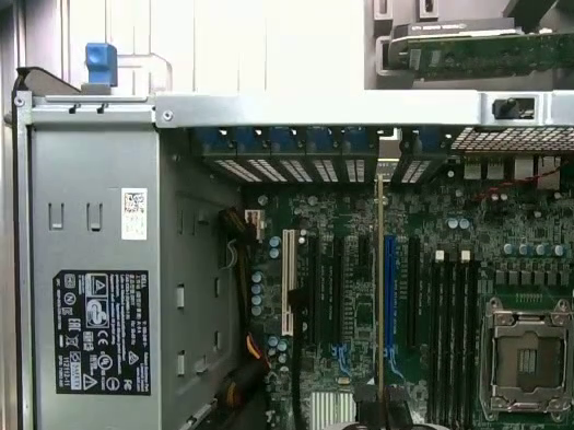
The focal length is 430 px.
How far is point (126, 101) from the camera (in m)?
0.213
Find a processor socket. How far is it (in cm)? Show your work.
Pixel: (528, 345)
Endpoints: (526, 411), (528, 310)
Apparent span = √((528 - 526)² + (411 - 310)²) = 101 px
Physical span ≈ 8.3 cm
Distance from the camera = focal length × physical span / apparent span = 430 × 8.3 / 101 = 35.3 cm
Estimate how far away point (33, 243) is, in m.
0.217
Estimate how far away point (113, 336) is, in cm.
21.9
